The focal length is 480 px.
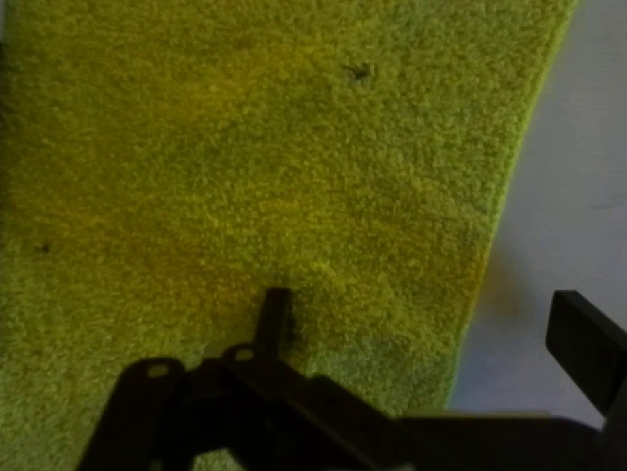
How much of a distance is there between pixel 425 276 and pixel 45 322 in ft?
0.40

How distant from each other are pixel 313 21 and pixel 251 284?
3.22 inches

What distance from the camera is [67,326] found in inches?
6.14

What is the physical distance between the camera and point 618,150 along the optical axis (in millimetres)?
153

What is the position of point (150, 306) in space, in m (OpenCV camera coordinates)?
(-0.052, 0.023, 0.155)

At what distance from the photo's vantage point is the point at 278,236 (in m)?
0.15

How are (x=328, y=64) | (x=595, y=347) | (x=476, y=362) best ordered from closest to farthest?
(x=595, y=347) → (x=328, y=64) → (x=476, y=362)

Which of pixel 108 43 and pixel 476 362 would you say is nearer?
pixel 108 43

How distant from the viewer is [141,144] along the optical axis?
0.478 feet

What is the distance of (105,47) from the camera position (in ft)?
0.46

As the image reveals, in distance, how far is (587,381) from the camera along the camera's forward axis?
0.13m

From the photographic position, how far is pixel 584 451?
0.260ft

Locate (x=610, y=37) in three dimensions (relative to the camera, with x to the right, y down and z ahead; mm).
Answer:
(92, -61, 146)

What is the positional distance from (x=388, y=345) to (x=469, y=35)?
0.10 m

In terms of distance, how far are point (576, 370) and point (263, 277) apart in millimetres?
96

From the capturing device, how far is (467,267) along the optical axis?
0.512ft

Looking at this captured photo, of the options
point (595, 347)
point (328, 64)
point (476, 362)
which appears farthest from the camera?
point (476, 362)

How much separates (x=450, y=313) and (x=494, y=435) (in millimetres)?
77

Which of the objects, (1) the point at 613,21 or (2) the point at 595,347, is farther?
(1) the point at 613,21

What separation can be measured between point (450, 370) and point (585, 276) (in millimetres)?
56

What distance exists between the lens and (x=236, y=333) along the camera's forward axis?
15.7cm

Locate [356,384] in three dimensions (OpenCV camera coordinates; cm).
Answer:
(1.5, 5.1, 16.1)
